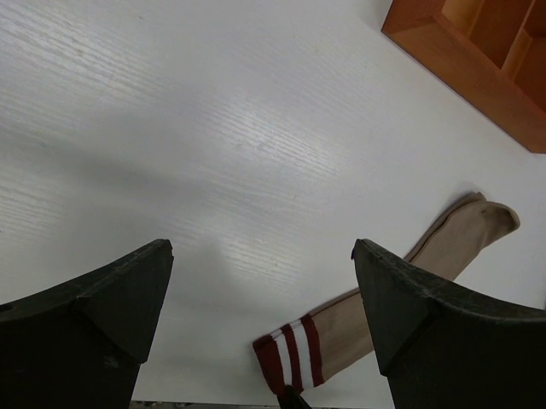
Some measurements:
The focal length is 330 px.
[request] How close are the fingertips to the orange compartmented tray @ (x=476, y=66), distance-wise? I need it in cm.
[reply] 23.0 centimeters
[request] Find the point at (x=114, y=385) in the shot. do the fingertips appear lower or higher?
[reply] higher
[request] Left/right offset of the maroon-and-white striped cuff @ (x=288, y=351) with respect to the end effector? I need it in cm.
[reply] right 1.8 centimeters
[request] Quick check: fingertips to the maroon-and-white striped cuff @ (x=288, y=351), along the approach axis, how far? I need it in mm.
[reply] 7 millimeters
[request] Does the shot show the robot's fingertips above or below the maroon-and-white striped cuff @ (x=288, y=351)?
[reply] above
